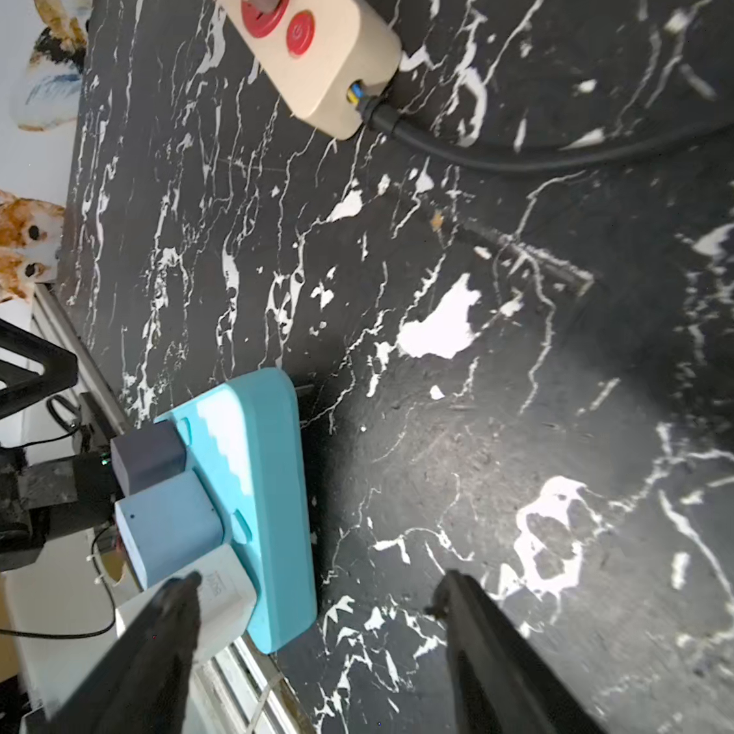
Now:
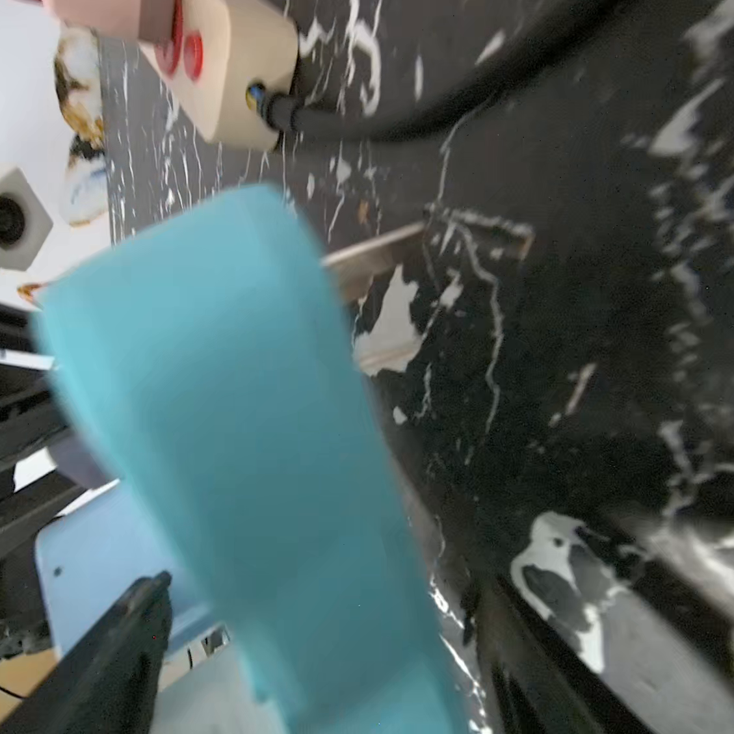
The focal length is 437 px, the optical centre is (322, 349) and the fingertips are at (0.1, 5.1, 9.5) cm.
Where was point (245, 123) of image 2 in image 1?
[338, 112]
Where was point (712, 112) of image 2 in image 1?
out of view
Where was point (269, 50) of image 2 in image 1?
[380, 58]
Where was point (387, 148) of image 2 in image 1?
[476, 179]
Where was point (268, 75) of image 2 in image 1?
[371, 78]
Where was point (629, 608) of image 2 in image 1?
[607, 542]
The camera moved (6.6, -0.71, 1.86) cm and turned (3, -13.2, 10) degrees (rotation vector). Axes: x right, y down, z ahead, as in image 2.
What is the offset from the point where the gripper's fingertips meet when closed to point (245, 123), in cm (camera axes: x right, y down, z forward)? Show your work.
In image 1: (338, 112)
Lens distortion: small
Corrected for the turn = (338, 112) rotated by (-3, 13.2, -10) degrees = (399, 128)
Shift in x = 399 - 245 = 154 px
Pixels from centre = 399 - 322 = 77 px
Depth = (focal length × move right - pixels from centre × move ahead) / shift = (437 × 6.6 - 77 × 1.86) / 154 = (2884.2 - 143.22) / 154 = 2740.98 / 154 = 17.8 cm
Right of the camera ≈ -3.1 cm
Down from the camera ≈ -8.6 cm
From the fingertips = (right, down, depth) - fingertips = (-3.1, -8.6, 17.8) - (0.1, 5.1, 9.5) = (-3.2, -13.7, 8.3) cm
Would closing now pinch that exact spot? no
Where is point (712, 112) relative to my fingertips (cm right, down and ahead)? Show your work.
In image 1: out of view, so can't triangulate
Depth by eye ≈ 7.5 cm
Right of the camera ≈ 6.8 cm
Down from the camera ≈ -3.8 cm
From the fingertips = (right, down, depth) - fingertips = (6.8, -3.8, 7.5) - (0.1, 5.1, 9.5) = (6.7, -8.9, -2.0) cm
Would closing now pinch that exact spot? no
